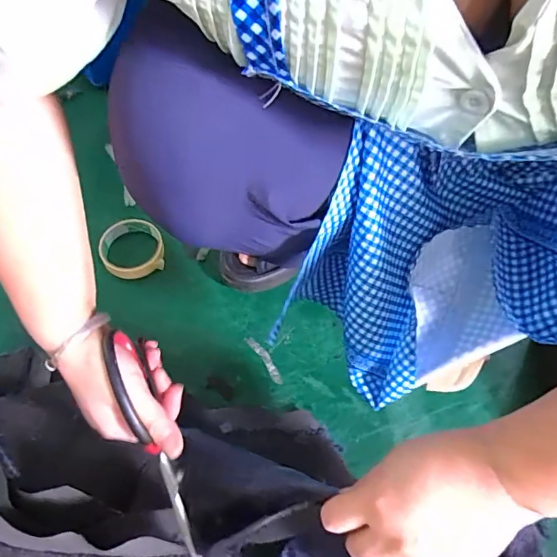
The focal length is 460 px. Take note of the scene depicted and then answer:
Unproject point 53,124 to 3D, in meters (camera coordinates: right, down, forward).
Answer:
(-0.156, -0.105, 0.315)

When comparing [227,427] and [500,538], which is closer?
[500,538]

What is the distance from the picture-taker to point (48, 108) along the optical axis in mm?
311

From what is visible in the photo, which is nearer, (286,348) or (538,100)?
(538,100)

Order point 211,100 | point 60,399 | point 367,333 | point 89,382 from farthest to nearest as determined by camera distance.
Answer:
1. point 60,399
2. point 367,333
3. point 89,382
4. point 211,100

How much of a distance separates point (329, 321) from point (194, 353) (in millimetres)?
178

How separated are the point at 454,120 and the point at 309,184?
0.087 meters

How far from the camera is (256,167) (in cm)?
26.9

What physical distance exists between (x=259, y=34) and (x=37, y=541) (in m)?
0.360

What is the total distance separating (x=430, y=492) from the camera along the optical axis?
249 mm

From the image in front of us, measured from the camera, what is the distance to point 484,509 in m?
0.247

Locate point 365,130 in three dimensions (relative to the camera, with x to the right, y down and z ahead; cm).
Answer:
(5.0, -8.8, 29.3)

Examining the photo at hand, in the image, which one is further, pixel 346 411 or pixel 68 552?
pixel 346 411

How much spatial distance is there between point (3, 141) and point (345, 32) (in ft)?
0.732

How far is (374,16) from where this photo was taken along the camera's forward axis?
18.5 centimetres

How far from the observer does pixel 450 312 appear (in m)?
0.384

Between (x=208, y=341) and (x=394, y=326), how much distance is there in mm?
285

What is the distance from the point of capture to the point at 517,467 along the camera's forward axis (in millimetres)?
238

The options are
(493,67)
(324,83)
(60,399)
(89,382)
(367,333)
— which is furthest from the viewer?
(60,399)

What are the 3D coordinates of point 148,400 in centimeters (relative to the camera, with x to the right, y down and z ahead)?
(-9.1, 8.5, 30.5)

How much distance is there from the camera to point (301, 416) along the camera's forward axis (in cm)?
52.6

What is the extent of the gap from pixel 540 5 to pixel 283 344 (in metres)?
0.458

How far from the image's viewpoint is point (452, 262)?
0.388 m
